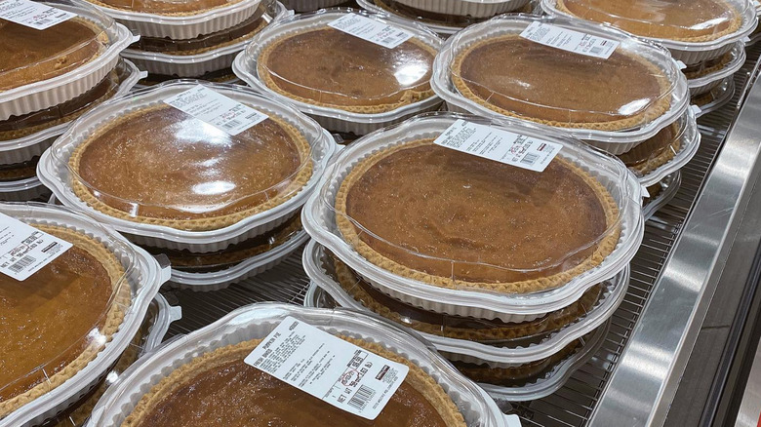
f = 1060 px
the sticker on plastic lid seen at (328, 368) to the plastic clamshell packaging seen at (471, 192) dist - 302mm
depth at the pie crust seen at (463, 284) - 1024mm
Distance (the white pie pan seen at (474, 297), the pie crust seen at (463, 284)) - 23mm
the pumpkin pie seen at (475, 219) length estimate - 300mm
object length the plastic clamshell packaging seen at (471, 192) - 348mm
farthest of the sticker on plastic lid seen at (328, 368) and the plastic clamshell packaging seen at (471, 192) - the plastic clamshell packaging
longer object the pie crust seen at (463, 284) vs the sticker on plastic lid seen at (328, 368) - the pie crust
